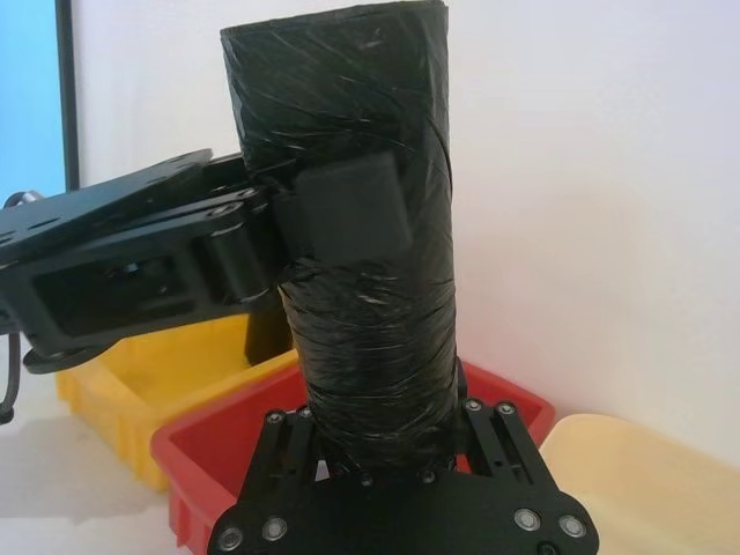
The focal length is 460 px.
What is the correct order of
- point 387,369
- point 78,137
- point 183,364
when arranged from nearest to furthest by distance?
point 387,369
point 183,364
point 78,137

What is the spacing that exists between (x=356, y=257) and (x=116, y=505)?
0.308m

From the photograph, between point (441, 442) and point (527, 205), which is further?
point (527, 205)

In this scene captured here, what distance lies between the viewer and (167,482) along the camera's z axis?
0.309 metres

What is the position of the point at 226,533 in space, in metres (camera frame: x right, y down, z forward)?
(-0.032, 0.057, 0.101)

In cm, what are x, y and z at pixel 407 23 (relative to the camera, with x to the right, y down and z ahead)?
(0.7, -4.5, 8.0)

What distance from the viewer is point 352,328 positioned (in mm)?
107

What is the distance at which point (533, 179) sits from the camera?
1.137 ft

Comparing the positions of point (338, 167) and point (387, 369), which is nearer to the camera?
point (338, 167)

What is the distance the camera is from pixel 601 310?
33.7cm

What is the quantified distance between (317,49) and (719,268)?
0.317 metres

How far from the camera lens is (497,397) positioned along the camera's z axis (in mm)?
372

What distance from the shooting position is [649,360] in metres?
0.324

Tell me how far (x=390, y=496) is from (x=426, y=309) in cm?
4.6

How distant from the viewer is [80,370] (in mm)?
320

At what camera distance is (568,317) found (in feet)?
1.156

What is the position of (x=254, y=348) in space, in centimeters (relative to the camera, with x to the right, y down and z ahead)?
(-11.2, 7.1, 45.5)

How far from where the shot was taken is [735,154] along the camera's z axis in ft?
0.895

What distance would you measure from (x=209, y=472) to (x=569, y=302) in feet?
0.942

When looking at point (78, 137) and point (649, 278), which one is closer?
point (649, 278)

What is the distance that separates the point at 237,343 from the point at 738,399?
0.441m

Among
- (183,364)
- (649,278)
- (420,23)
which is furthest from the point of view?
(183,364)

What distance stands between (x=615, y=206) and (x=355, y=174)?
29.2 centimetres
